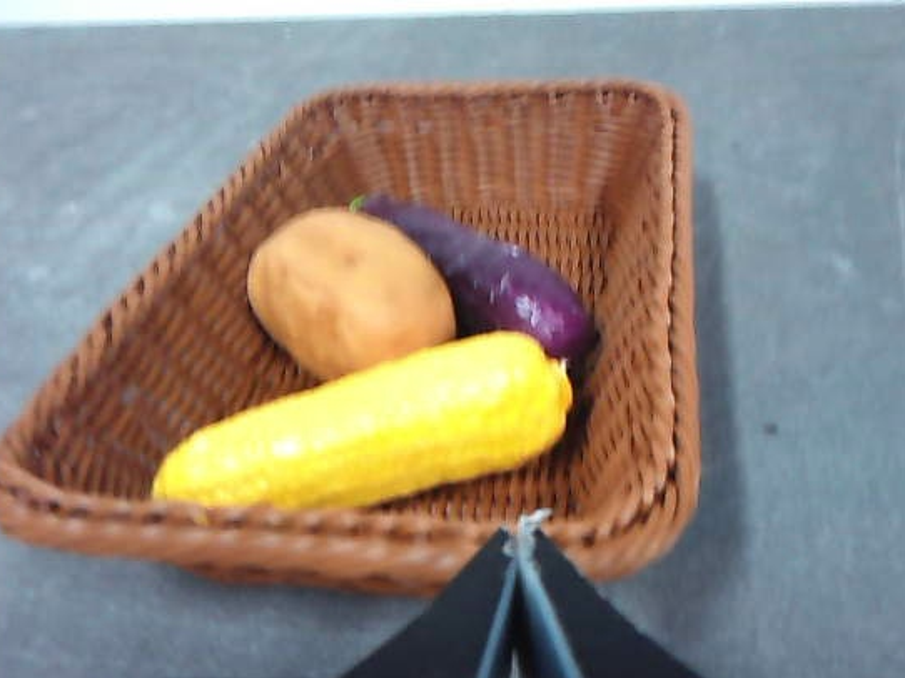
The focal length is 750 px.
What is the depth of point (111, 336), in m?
0.244
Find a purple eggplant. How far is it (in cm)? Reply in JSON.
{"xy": [490, 276], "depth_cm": 27.4}
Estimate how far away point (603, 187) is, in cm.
38.1
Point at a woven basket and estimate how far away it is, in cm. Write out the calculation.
Pixel: (665, 319)
Opposite edges: (77, 346), (694, 333)
Apparent size = √((694 - 77)² + (346 - 333)²) = 617 px
True size ≈ 19.3 cm
Depth = focal length · true size / apparent size = 750 · 19.3 / 617 = 23.5 cm
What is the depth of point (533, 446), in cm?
23.9
